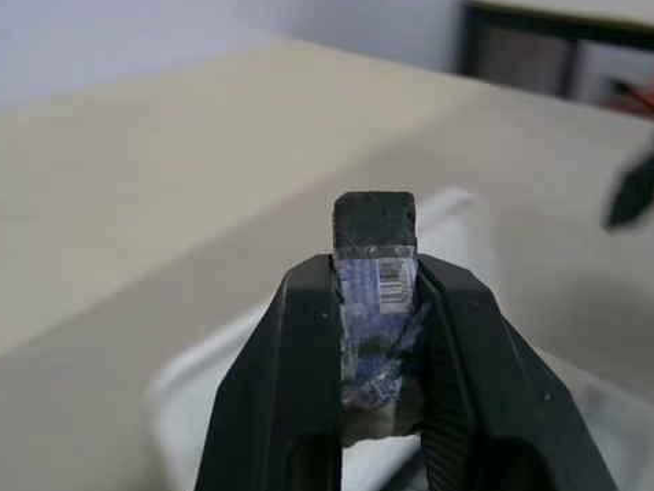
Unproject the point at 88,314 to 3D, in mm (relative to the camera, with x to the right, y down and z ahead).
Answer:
(-142, 41, 322)

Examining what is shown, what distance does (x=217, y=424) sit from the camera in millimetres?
64

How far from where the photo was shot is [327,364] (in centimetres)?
6.5

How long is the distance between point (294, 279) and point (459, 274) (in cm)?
2.6

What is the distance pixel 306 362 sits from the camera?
0.07 metres

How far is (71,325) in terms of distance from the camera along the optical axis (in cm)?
31.4

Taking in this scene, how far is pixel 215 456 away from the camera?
0.06 m

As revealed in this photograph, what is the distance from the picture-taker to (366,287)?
84mm

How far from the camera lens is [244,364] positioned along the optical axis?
0.07m

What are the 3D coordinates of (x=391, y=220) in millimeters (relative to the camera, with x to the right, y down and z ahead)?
(11, -4, 92)

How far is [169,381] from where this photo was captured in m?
0.16

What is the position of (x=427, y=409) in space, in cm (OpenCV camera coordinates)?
(1.4, 2.3, 7.7)

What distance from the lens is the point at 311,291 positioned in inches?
3.00
